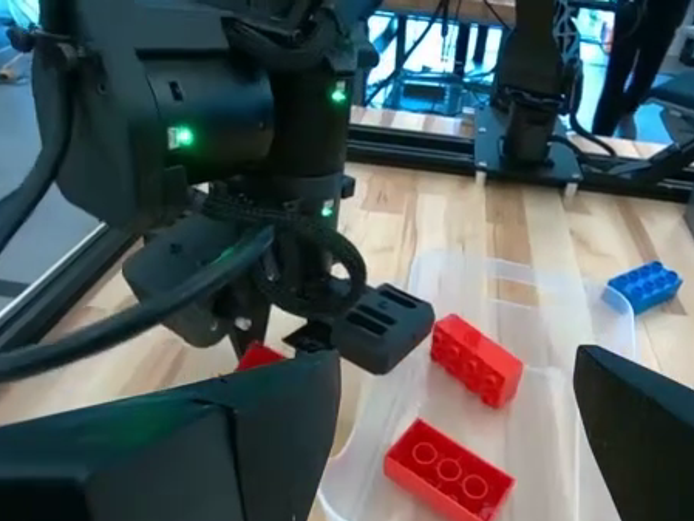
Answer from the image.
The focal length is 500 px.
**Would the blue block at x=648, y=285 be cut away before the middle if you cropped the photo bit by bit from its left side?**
no

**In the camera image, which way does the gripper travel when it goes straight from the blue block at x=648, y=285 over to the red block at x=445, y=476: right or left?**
left

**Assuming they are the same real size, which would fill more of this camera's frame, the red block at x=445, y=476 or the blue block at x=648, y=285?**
the red block

